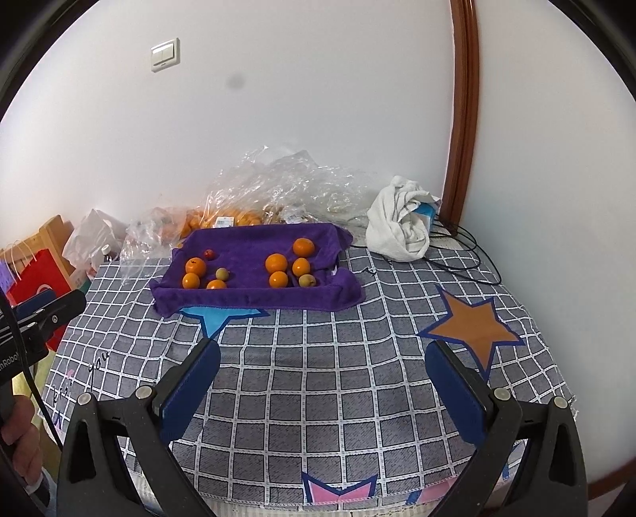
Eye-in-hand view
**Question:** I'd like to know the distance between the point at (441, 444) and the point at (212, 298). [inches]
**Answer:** 15.4 in

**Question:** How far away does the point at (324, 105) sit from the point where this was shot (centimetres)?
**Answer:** 51.4 cm

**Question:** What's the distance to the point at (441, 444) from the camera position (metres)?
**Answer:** 0.205 m

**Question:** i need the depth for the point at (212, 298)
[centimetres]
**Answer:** 37.1 cm

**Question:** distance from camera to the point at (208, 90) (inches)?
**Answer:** 17.6 in

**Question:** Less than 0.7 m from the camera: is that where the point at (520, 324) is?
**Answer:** yep

